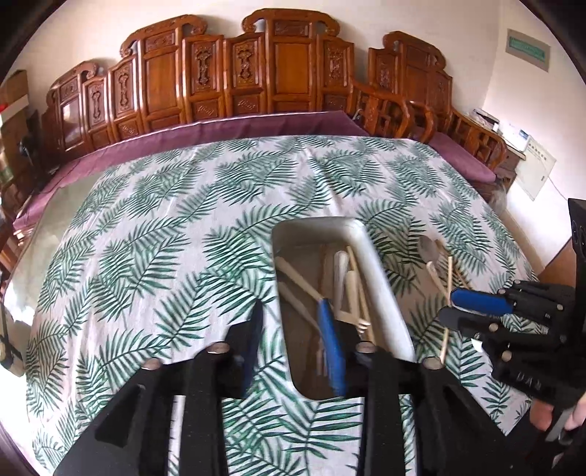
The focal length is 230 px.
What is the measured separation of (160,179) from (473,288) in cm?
65.7

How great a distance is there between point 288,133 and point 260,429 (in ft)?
3.068

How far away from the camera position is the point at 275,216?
0.360 meters

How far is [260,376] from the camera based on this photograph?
20.9 cm

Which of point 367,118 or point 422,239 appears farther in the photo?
point 367,118

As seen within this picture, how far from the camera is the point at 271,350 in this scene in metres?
0.228

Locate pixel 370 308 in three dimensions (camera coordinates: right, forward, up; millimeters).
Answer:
(96, 262, -73)

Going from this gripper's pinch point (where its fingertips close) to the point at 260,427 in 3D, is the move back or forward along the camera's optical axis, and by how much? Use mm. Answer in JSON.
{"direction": "forward", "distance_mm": 43}

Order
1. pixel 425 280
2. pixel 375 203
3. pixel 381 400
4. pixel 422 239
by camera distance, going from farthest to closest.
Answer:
pixel 375 203
pixel 422 239
pixel 425 280
pixel 381 400

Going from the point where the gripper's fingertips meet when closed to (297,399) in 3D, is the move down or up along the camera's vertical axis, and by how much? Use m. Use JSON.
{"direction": "down", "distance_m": 0.120}

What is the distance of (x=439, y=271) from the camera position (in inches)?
12.03

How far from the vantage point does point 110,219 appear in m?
0.345

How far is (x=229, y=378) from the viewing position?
7.4 cm

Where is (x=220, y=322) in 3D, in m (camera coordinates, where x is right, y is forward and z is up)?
(-0.085, 0.246, -0.085)

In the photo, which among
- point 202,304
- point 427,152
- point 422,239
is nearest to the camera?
point 202,304

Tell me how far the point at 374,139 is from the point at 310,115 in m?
0.560

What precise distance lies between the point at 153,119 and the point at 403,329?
4.493ft

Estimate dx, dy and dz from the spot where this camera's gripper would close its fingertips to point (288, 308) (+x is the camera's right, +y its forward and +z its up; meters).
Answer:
(-0.005, 0.130, -0.035)

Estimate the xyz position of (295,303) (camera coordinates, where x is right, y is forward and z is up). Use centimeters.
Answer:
(0.3, 26.5, -6.5)

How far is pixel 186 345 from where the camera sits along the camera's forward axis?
222 mm

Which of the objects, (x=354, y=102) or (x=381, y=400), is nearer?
(x=381, y=400)

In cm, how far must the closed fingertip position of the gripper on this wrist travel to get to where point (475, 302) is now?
15.5

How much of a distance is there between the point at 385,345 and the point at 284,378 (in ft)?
0.392

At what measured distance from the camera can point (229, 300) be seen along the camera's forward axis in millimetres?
264

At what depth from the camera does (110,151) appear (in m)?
0.816

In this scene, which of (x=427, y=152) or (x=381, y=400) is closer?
(x=381, y=400)

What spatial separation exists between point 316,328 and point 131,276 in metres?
0.274
